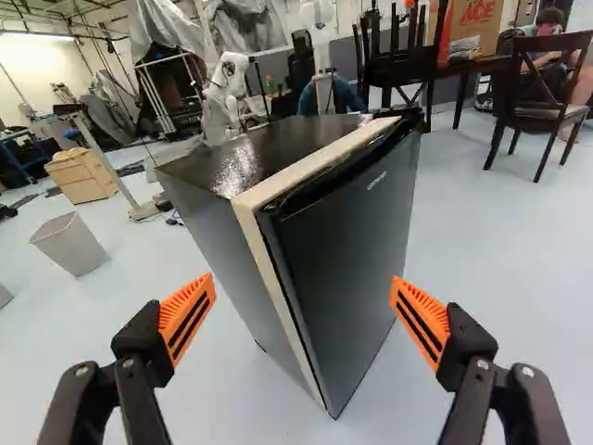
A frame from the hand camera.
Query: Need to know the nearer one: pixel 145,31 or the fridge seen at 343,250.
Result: the fridge seen at 343,250
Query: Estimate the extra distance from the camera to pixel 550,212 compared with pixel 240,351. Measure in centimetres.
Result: 37.5 centimeters
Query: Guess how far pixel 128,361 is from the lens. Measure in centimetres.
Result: 10.0 centimeters
